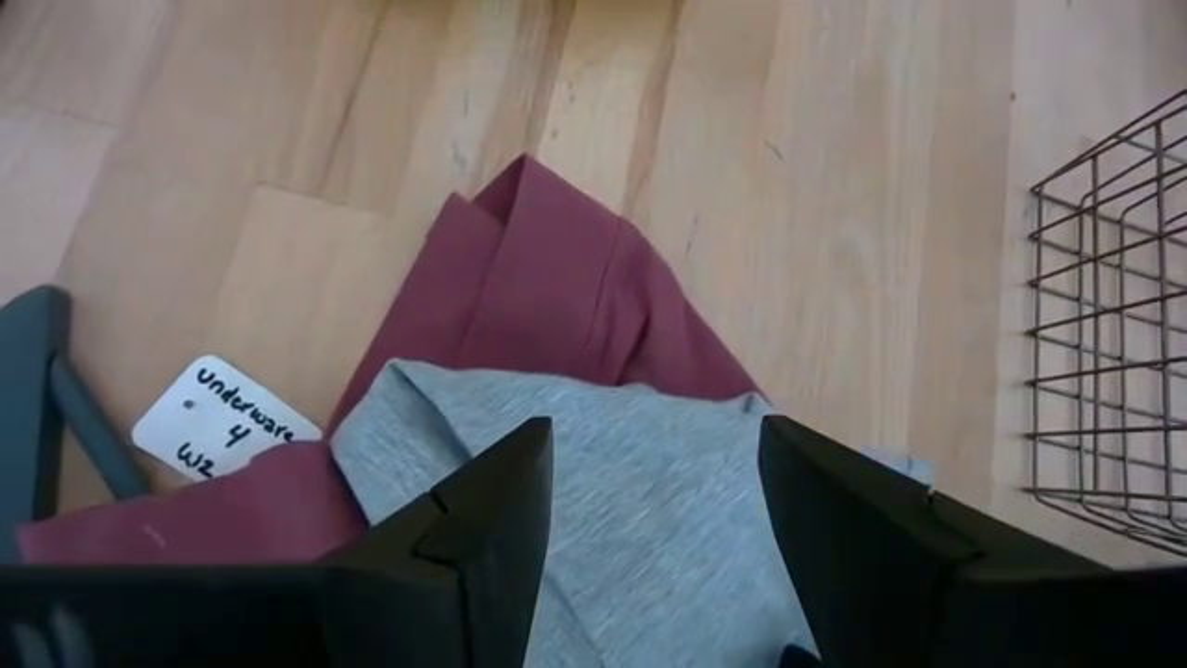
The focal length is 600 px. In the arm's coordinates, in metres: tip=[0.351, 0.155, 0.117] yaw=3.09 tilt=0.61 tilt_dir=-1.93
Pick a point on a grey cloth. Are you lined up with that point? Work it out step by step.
Grey cloth: at (612, 492)
Where the gripper would land if lowered vertically: (583, 450)
Error right in the image ≈ 0.008 m
Error up in the image ≈ -0.012 m
Image right, in the arm's axes = (cos(yaw), sin(yaw)) = (cos(3.09), sin(3.09)) = (-0.999, 0.052)
Image up, in the arm's axes = (-sin(yaw), cos(yaw)) = (-0.052, -0.999)
Move = error right · image right + error up · image up = 0.008 · (-0.999, 0.052) + (-0.012) · (-0.052, -0.999) = (-0.007, 0.012) m
Target = tip + move = (0.351, 0.155) + (-0.007, 0.012) = (0.344, 0.167) m
Length of the move = √((-0.007)² + 0.012²) = 0.014 m
Lined up (within 0.02 m)? 0.014 < 0.02, so yes
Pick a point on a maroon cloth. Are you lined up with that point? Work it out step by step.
Maroon cloth: at (536, 279)
Where the gripper would land if lowered vertically: (583, 450)
Error right in the image ≈ -0.011 m
Error up in the image ≈ 0.062 m
Image right, in the arm's axes = (cos(yaw), sin(yaw)) = (cos(3.09), sin(3.09)) = (-0.999, 0.052)
Image up, in the arm's axes = (-sin(yaw), cos(yaw)) = (-0.052, -0.999)
Move = error right · image right + error up · image up = -0.011 · (-0.999, 0.052) + 0.062 · (-0.052, -0.999) = (0.008, -0.063) m
Target = tip + move = (0.351, 0.155) + (0.008, -0.063) = (0.359, 0.092) m
Length of the move = √(0.008² + (-0.063)²) = 0.064 m
Lined up (within 0.02 m)? 0.064 ≥ 0.02, so no
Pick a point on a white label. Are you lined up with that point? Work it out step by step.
White label: at (221, 416)
Where the gripper would land if lowered vertically: (583, 450)
Error right in the image ≈ -0.113 m
Error up in the image ≈ 0.010 m
Image right, in the arm's axes = (cos(yaw), sin(yaw)) = (cos(3.09), sin(3.09)) = (-0.999, 0.052)
Image up, in the arm's axes = (-sin(yaw), cos(yaw)) = (-0.052, -0.999)
Move = error right · image right + error up · image up = -0.113 · (-0.999, 0.052) + 0.010 · (-0.052, -0.999) = (0.112, -0.016) m
Target = tip + move = (0.351, 0.155) + (0.112, -0.016) = (0.463, 0.139) m
Length of the move = √(0.112² + (-0.016)²) = 0.113 m
Lined up (within 0.02 m)? 0.113 ≥ 0.02, so no
